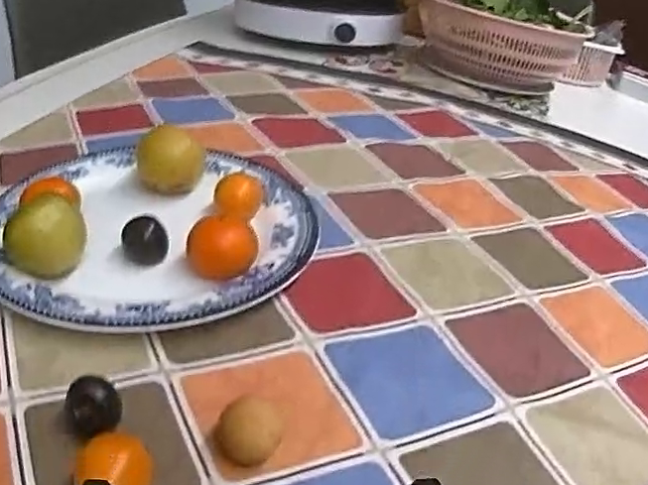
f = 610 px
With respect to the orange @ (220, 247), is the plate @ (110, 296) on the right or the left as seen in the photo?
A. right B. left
B.
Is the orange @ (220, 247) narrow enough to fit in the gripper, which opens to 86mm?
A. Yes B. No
A.
